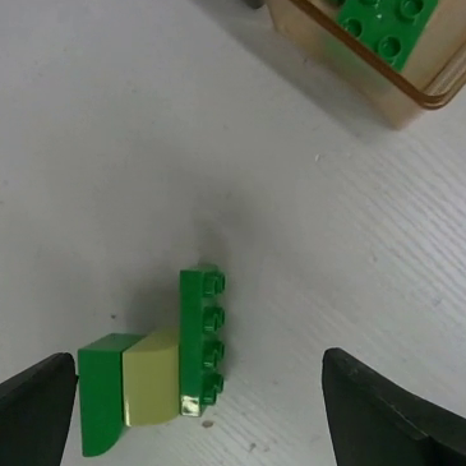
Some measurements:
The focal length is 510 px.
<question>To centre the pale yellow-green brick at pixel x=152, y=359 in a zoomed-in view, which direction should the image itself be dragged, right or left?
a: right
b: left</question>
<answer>a: right</answer>
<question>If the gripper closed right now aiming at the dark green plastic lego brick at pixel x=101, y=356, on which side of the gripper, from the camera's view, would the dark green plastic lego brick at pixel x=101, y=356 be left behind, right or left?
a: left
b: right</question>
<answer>a: left</answer>
